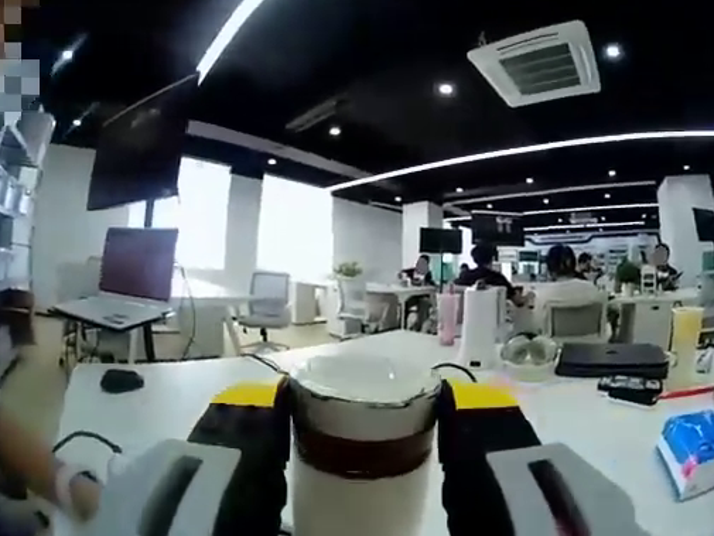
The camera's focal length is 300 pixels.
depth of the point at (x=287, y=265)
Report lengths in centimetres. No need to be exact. From the lens, the point at (x=287, y=265) is about 503 centimetres away.
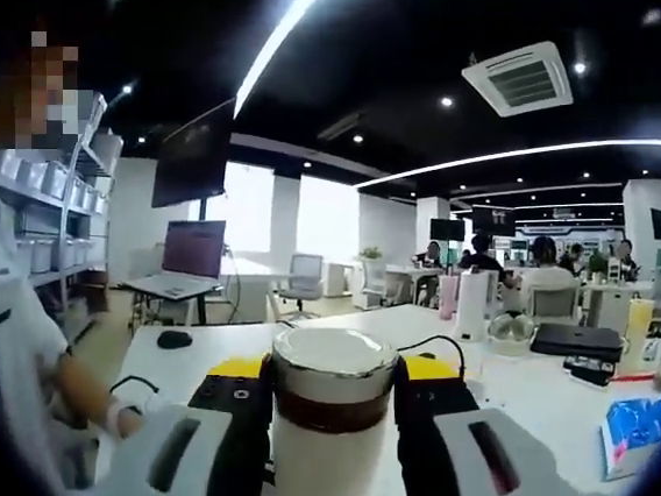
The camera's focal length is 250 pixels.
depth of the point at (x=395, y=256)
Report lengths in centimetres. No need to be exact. From the lens, the point at (x=395, y=256) is about 586 centimetres away.
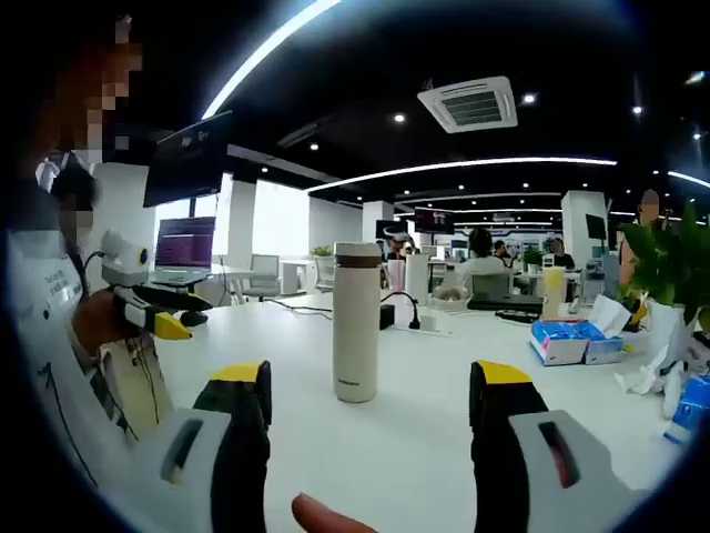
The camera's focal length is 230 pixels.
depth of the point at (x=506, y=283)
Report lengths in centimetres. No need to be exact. From the lens, the point at (x=506, y=283) is about 183 centimetres away.
